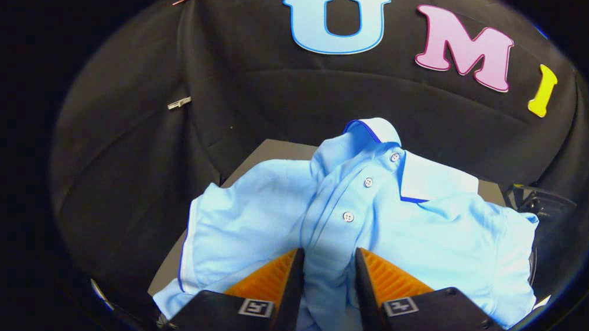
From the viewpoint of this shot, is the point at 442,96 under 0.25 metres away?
no
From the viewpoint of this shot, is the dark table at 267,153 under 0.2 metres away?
no
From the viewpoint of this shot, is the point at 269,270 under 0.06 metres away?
no
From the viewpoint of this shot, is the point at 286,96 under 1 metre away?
yes
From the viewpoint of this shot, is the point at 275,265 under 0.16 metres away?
yes
